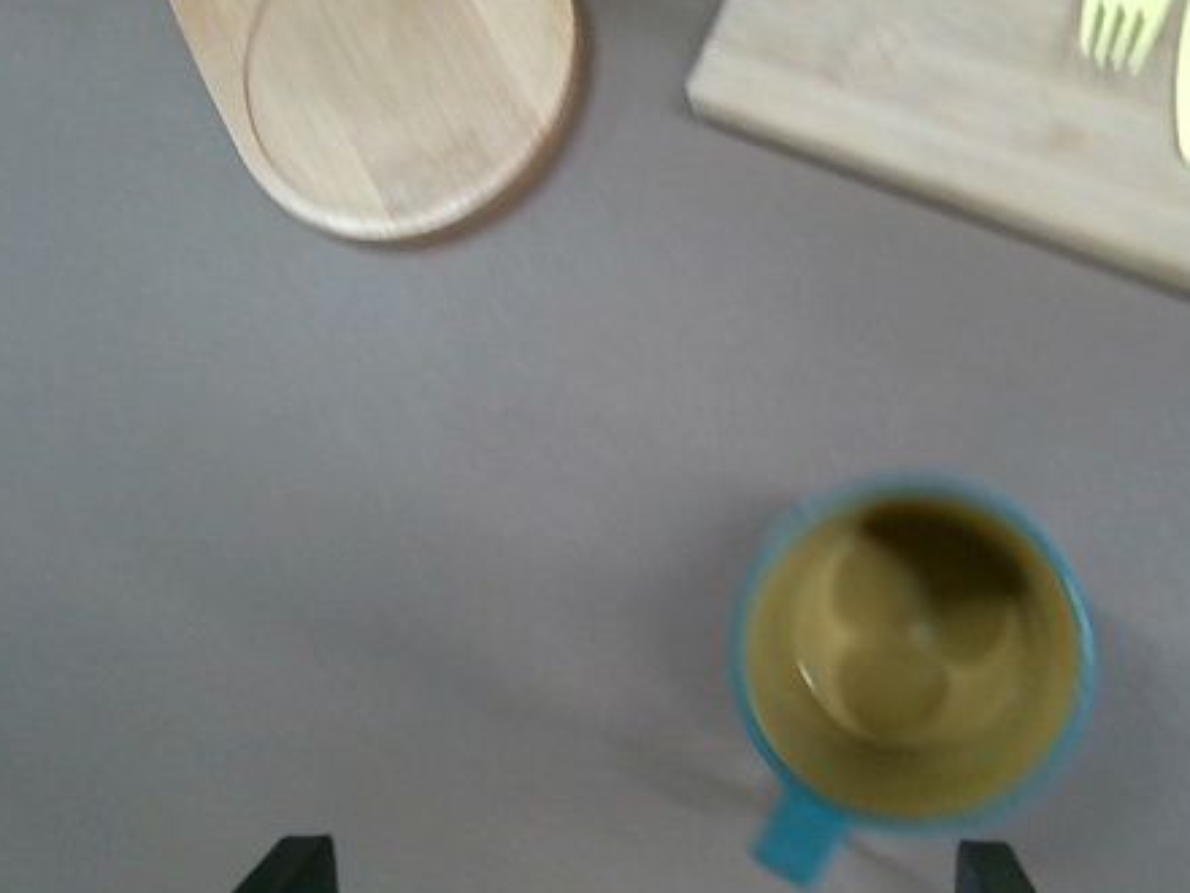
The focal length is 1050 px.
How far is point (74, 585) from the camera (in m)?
0.39
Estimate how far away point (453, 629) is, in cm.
36.3
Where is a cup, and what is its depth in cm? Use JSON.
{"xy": [910, 626], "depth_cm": 28.3}
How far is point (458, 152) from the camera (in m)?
0.37
